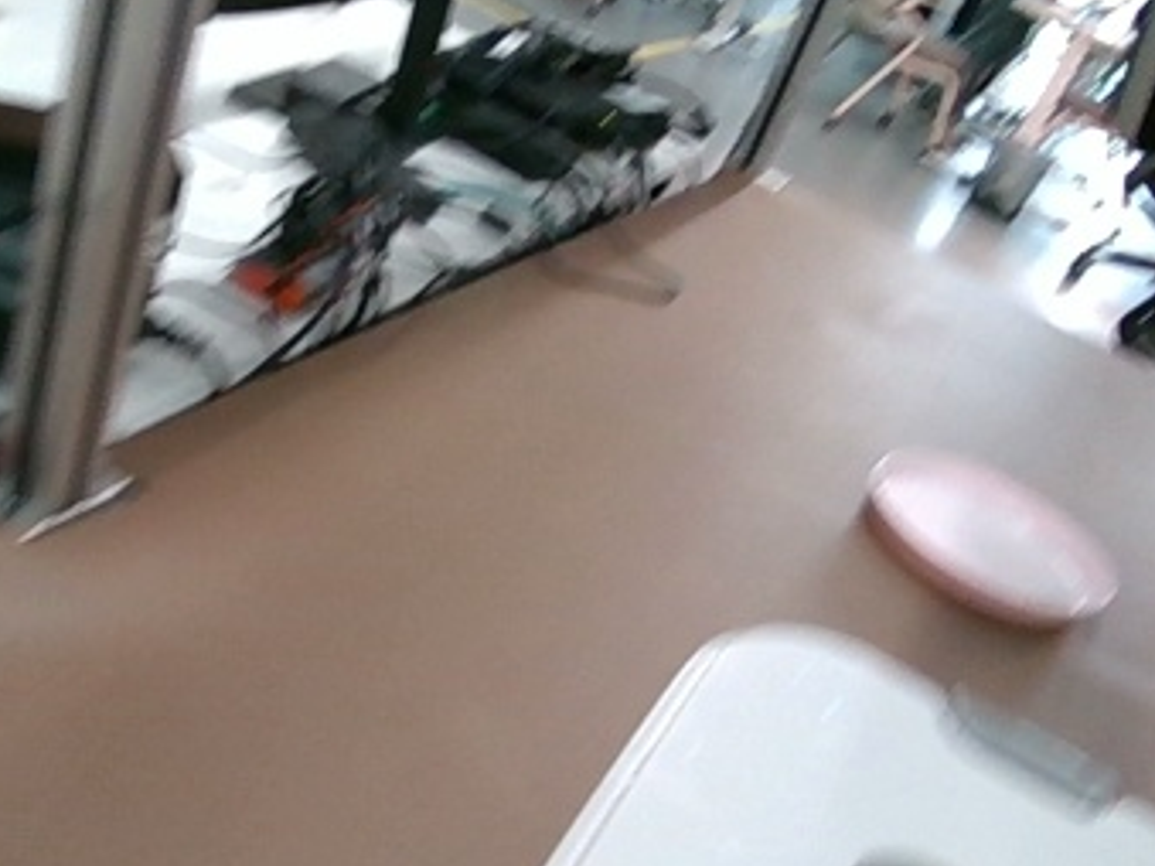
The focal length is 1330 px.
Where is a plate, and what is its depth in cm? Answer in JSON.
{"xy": [962, 526], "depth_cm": 95.1}
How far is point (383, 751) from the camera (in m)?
0.612
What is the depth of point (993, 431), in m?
1.202
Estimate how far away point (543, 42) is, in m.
1.528
